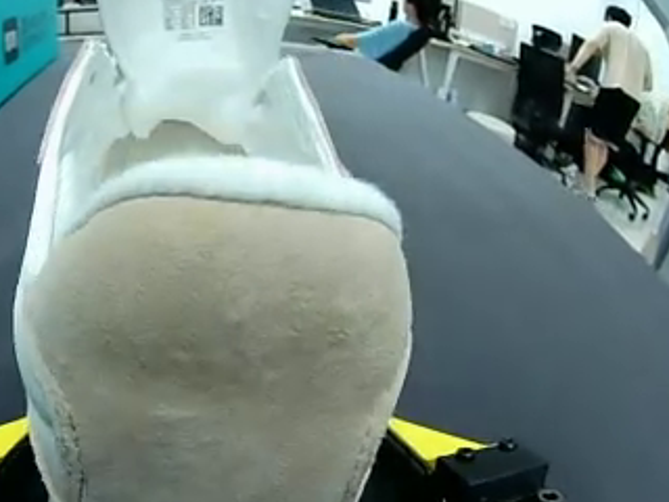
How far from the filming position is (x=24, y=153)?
0.278 meters

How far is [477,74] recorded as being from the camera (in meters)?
3.335

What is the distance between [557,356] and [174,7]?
0.251m

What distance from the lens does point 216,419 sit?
48 mm

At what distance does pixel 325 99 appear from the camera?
21.70 inches

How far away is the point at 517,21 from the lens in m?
3.397

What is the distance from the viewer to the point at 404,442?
0.094 metres

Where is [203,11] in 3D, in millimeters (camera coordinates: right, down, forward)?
(-42, -87, 138)

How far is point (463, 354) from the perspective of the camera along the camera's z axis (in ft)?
0.688

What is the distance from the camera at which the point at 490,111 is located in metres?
3.584

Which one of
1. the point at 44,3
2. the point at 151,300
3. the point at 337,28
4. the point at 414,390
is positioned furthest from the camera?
the point at 337,28

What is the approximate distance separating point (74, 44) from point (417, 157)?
2.285 ft

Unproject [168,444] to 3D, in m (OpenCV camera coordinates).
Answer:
(-0.019, 0.024, 0.047)

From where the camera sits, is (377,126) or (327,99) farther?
(327,99)

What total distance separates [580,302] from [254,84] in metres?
0.261

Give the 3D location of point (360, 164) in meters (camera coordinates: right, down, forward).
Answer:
(0.025, -0.075, 0.383)

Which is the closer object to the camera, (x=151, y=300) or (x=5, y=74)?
(x=151, y=300)

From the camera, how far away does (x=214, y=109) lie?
0.159 m

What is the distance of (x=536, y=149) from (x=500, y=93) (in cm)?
66.0

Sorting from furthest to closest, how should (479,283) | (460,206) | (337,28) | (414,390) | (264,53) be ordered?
(337,28) > (460,206) > (479,283) > (414,390) > (264,53)

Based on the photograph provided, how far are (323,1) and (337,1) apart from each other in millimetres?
111

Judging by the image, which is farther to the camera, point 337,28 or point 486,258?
point 337,28
